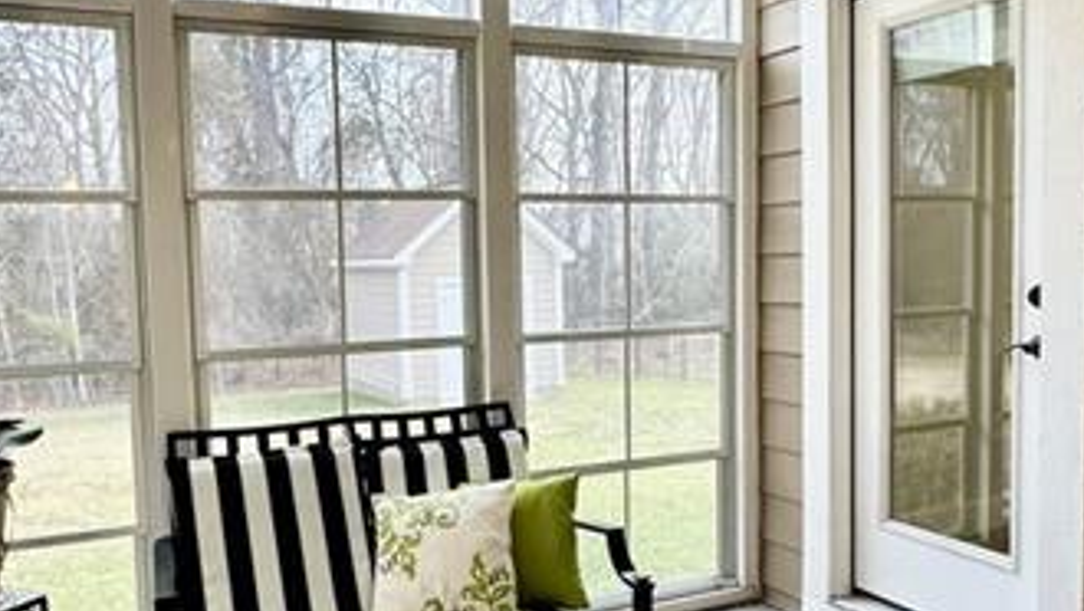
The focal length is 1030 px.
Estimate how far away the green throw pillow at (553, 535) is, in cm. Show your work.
Opposite edges: (542, 476), (552, 610)
Actual size ≈ 38.3 cm
Apparent size = √((552 - 542)² + (610 - 476)²) = 134 px
Distance from the camera = focal length · actual size / apparent size = 1030 · 38.3 / 134 = 294.4 cm
